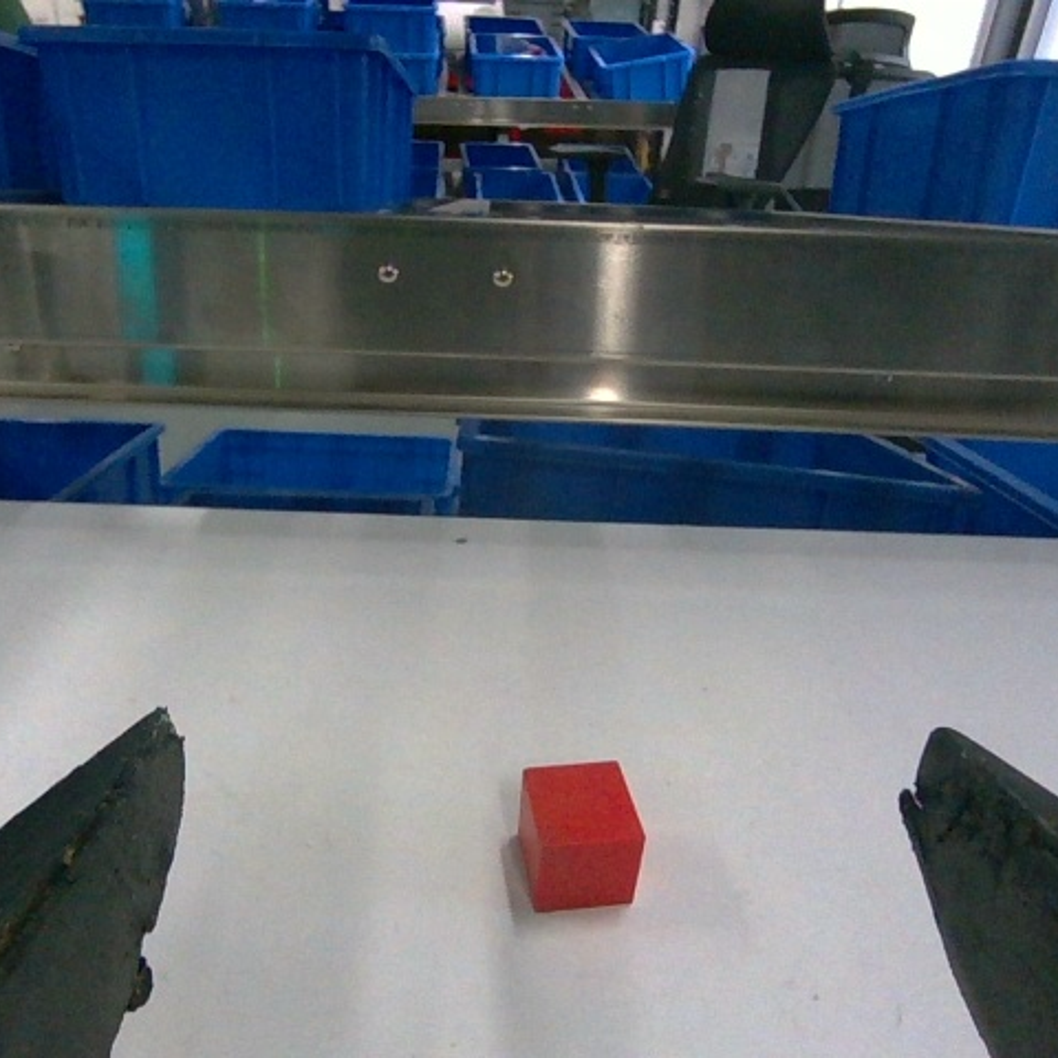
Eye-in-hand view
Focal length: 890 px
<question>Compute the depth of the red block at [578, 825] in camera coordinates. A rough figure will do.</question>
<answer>12in.</answer>
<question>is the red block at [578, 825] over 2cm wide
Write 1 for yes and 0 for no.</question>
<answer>1</answer>
